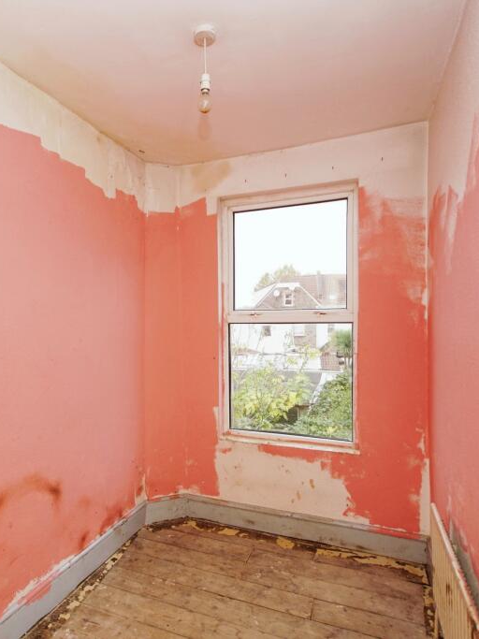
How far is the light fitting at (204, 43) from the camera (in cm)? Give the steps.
Edge pixels: (205, 24), (205, 114)
Physical size ≈ 33.8 cm
Size in pixels = 114 - 24 = 90 px
Focal length ≈ 400 px
Distance = focal length * physical size / size in pixels = 400 * 33.8 / 90 = 150.2 cm
